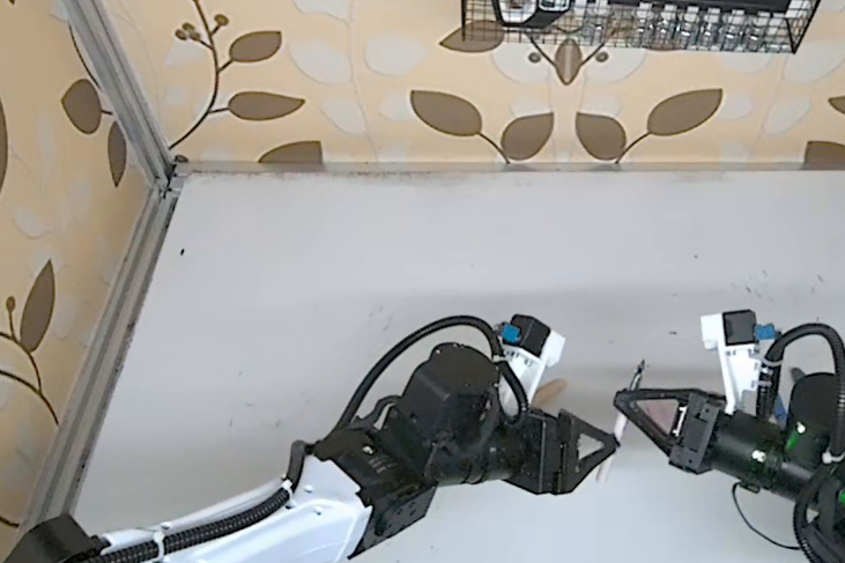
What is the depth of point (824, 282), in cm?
109.4
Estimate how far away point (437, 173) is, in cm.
122.2
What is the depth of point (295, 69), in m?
1.131
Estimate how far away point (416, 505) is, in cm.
63.3
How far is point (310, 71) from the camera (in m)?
1.135
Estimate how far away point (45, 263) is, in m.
0.995
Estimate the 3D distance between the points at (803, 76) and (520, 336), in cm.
62.9
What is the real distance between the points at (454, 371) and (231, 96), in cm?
70.3
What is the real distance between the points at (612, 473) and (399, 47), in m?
0.614
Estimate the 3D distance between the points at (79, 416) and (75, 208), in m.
0.257
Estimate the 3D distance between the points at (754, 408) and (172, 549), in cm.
48.7
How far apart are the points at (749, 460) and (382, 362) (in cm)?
33.2
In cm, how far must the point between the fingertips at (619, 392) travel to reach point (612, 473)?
7.5
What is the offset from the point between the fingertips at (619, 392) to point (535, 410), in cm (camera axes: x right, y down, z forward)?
-8.0, 0.7, -5.9
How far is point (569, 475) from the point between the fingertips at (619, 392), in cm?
10.9
